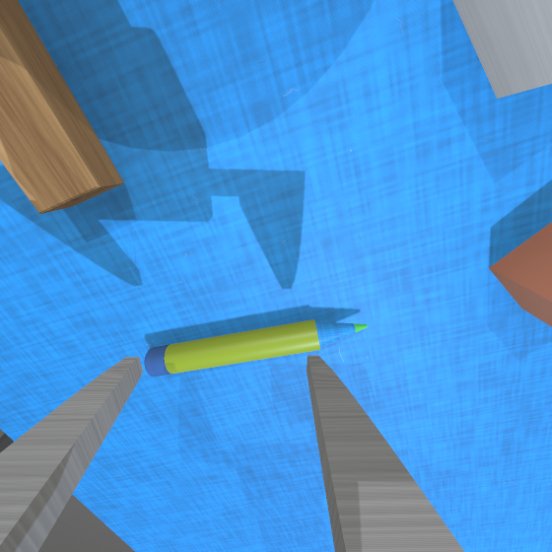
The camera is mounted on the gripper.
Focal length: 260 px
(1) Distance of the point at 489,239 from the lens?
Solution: 14.4cm.
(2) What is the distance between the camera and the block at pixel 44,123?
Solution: 10.5cm.
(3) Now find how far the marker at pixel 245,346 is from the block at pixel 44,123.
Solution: 13.6cm.
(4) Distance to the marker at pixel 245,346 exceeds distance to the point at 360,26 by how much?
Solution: 4.7cm.
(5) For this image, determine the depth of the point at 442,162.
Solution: 12.9cm.
